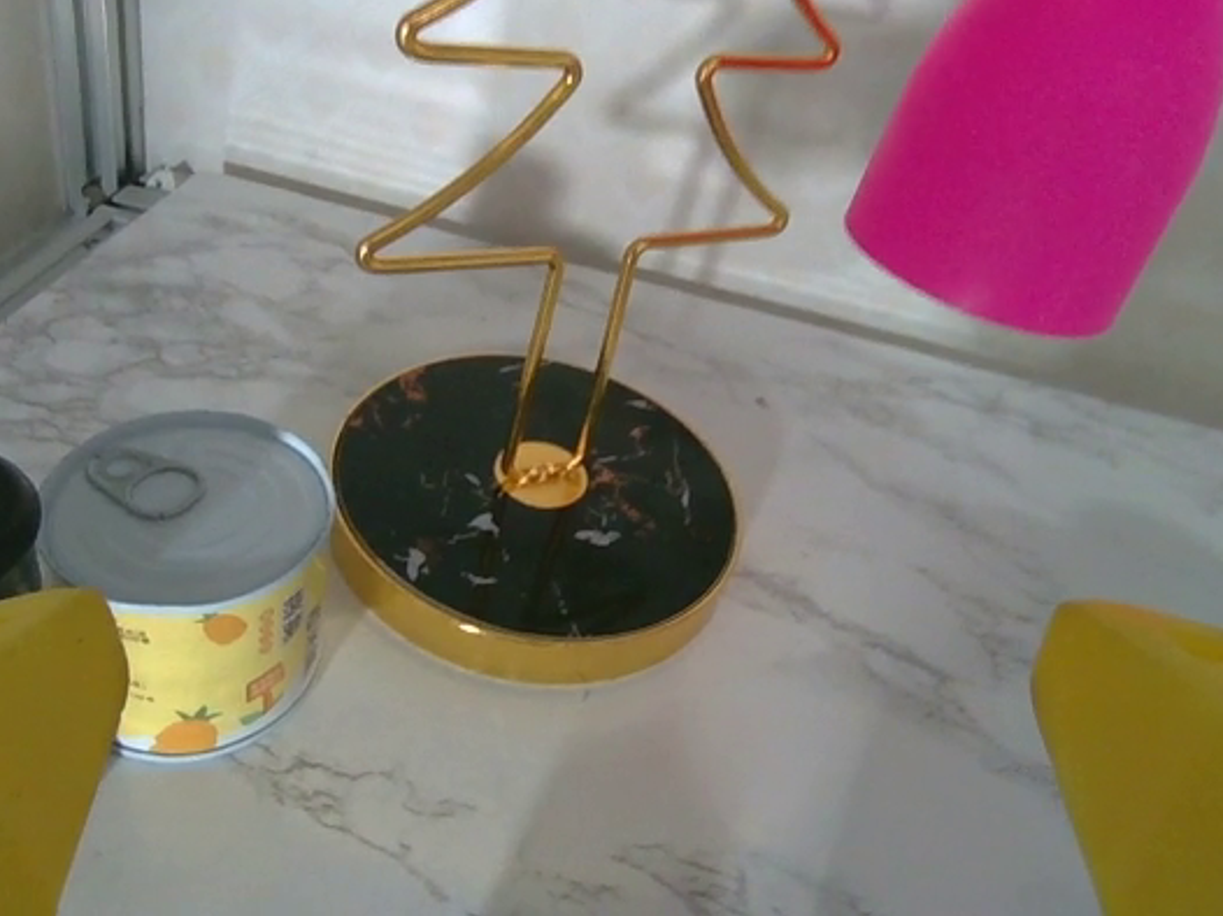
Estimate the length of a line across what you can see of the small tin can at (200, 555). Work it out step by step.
Physical span ~ 9.3 cm
Opposite edges: (146, 420), (268, 724)
Apparent span = sqrt((268 - 146)**2 + (724 - 420)**2) = 328 px
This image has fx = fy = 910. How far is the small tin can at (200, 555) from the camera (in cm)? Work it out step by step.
Distance = focal length * physical span / apparent span = 910 * 9.3 / 328 = 25.8 cm
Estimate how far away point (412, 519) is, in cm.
31.0
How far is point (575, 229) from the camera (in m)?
0.540
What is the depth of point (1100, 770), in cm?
8.7
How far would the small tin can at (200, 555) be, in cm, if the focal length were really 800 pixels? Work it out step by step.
Distance = focal length * physical span / apparent span = 800 * 9.3 / 328 = 22.7 cm
